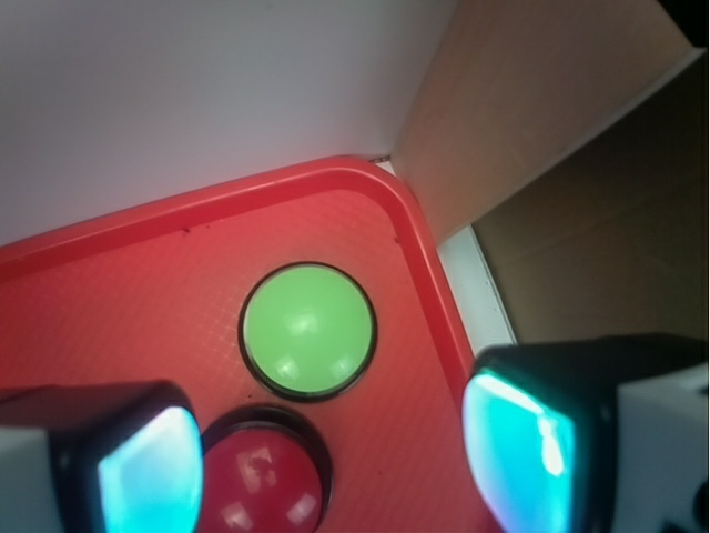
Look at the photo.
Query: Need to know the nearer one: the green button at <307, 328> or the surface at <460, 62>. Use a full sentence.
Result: Between the surface at <460, 62> and the green button at <307, 328>, the nearer to the camera turns out to be the surface at <460, 62>.
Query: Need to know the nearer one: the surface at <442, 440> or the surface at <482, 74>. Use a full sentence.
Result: Between the surface at <482, 74> and the surface at <442, 440>, the nearer to the camera turns out to be the surface at <482, 74>.
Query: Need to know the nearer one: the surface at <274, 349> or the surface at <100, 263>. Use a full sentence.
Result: Between the surface at <100, 263> and the surface at <274, 349>, the nearer to the camera turns out to be the surface at <274, 349>.
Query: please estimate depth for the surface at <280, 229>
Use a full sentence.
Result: The camera's distance to the surface at <280, 229> comes out to 25.8 cm.
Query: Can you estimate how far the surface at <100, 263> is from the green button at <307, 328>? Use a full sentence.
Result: The 3D distance between the green button at <307, 328> and the surface at <100, 263> comes to 15.3 cm.
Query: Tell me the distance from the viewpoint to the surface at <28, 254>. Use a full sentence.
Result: The camera's distance to the surface at <28, 254> comes out to 22.8 cm.
